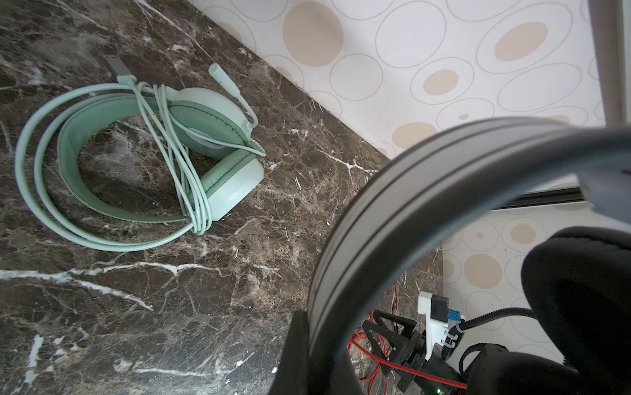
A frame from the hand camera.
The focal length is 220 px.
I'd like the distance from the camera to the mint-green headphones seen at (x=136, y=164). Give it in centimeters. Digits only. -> 28.0
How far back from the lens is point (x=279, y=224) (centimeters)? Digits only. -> 39.4
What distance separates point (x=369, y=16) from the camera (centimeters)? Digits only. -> 33.8
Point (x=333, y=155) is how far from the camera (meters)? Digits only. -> 0.506
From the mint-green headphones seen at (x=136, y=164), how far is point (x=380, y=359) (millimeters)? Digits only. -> 461
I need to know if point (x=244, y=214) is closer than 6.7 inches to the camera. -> No
